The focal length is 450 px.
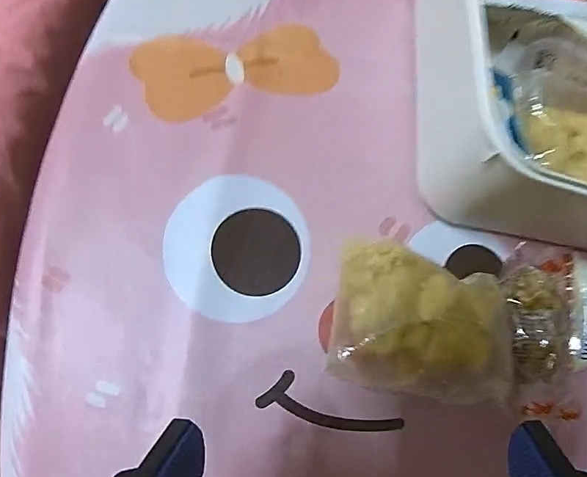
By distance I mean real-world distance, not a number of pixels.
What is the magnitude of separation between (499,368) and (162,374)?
149mm

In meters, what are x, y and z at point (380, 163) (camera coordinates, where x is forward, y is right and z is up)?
(0.223, 0.043, 0.038)

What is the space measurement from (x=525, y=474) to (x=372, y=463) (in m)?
0.110

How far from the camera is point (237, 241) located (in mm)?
204

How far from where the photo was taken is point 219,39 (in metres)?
0.231

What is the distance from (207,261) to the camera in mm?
200

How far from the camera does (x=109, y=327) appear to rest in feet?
0.614

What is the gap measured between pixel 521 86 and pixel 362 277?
0.378 ft

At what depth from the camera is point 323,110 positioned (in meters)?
0.226

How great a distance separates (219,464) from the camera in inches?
6.99

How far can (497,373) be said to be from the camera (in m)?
0.178

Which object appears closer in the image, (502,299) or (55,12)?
(502,299)

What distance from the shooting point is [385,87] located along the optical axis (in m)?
0.235

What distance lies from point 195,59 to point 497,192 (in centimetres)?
16.5

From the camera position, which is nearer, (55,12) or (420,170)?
(420,170)

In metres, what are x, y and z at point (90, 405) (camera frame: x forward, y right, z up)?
(0.177, -0.093, -0.070)

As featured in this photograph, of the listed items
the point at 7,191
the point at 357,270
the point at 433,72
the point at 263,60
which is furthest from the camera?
the point at 7,191

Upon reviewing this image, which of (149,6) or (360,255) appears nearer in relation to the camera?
(360,255)

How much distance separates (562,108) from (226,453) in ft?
0.717

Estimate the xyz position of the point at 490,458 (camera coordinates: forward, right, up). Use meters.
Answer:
(0.191, 0.098, -0.109)

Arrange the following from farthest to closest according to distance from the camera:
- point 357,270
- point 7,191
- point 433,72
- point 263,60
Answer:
point 7,191 → point 263,60 → point 433,72 → point 357,270

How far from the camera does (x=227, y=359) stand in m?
0.190

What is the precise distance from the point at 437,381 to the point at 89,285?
15.9cm
